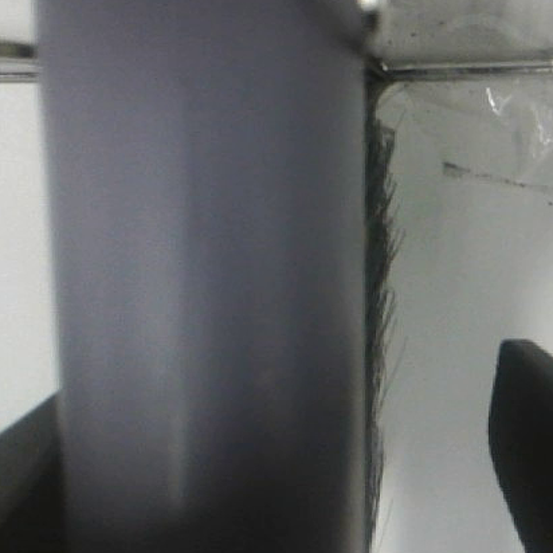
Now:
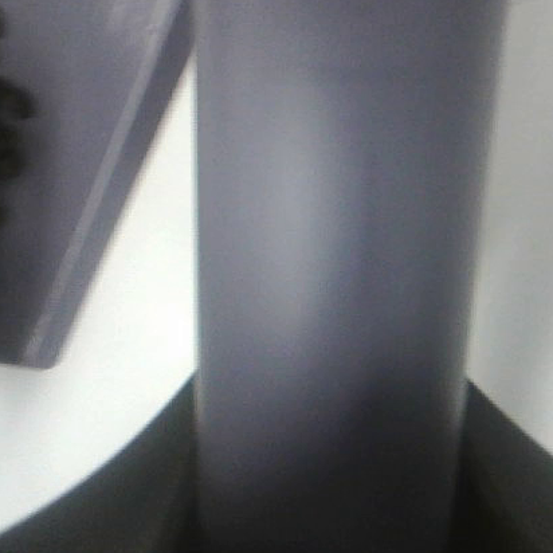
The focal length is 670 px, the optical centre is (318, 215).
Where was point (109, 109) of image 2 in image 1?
out of view
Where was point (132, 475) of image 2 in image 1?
on the gripper
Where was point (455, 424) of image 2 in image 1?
on the gripper
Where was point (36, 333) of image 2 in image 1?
out of view
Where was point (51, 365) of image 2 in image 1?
out of view
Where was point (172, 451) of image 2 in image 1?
on the gripper
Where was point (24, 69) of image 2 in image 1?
out of view
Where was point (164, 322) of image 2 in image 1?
out of view
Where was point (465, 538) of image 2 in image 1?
on the gripper
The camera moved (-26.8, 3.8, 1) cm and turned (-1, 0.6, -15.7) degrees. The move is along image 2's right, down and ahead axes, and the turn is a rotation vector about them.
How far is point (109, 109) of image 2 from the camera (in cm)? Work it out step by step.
Match in image 1: out of view, so can't triangulate
Estimated depth ≈ 22.0 cm
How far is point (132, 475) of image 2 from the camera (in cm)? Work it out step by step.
Match in image 1: it moves with the camera, so can't triangulate
Estimated depth ≈ 7.6 cm
